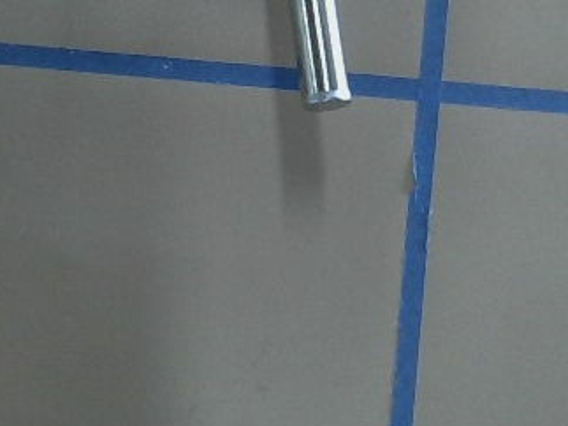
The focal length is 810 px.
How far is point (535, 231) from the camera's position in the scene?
37.4 centimetres

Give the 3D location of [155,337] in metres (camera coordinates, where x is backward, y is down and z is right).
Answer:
(-0.363, 0.055, -0.057)

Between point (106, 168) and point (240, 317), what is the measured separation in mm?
90

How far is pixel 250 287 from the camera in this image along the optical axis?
0.366m

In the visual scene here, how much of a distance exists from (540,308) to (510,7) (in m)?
0.134

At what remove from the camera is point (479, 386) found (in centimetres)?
37.4

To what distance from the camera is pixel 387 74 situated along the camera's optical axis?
368 millimetres

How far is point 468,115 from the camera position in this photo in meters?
0.371

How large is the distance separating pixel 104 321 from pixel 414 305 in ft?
0.452

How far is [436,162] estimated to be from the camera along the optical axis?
370 mm

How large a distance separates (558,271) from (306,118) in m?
0.130

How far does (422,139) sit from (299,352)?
110 millimetres

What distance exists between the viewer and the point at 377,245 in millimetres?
369

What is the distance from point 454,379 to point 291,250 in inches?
3.60

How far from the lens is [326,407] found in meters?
0.369

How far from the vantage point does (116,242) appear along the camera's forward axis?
361 millimetres

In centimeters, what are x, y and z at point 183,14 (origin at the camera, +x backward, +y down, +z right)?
(-36.0, -8.9, -4.5)

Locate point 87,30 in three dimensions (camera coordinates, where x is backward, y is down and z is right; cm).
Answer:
(-35.7, -8.2, -8.9)
